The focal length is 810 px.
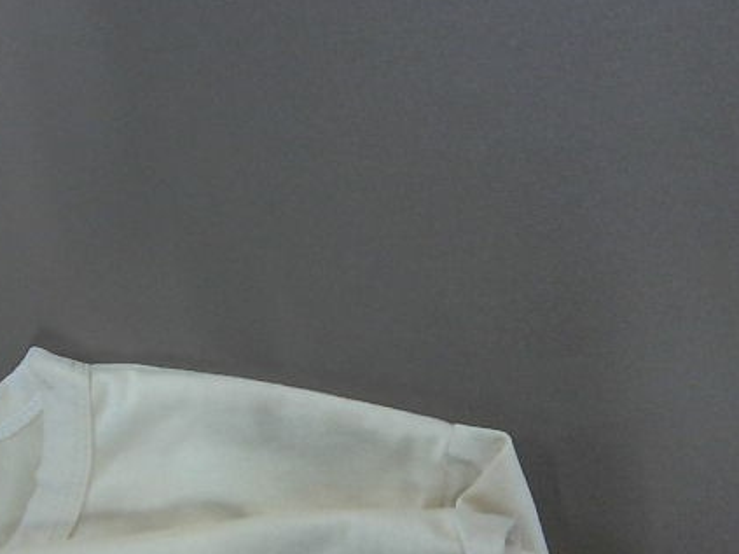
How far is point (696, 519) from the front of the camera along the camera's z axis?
0.725 ft

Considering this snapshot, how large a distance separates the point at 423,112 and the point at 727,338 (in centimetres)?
10.3

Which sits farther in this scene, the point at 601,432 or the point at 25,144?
the point at 25,144

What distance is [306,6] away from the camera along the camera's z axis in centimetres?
23.8

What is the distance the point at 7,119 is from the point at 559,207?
0.575 ft

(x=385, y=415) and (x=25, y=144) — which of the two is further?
(x=25, y=144)

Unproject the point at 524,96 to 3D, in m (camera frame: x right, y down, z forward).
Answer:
(0.043, -0.050, 0.227)

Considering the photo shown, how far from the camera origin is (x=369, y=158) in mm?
236

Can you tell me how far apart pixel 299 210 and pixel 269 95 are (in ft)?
0.116

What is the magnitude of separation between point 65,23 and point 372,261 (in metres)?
0.124

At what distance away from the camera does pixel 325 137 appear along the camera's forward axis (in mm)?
238

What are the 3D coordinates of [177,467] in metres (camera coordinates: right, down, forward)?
(-0.060, 0.059, 0.248)

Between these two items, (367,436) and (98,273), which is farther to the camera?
(98,273)

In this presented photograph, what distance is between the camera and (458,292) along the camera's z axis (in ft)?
0.759

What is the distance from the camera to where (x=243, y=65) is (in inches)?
9.54

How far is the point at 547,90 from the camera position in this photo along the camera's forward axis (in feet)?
0.741

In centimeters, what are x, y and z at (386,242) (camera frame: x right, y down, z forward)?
(0.5, -1.0, 23.5)

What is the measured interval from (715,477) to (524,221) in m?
0.086

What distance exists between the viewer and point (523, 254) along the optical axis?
0.746 feet

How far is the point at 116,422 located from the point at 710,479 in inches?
6.81

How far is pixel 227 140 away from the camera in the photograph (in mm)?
244
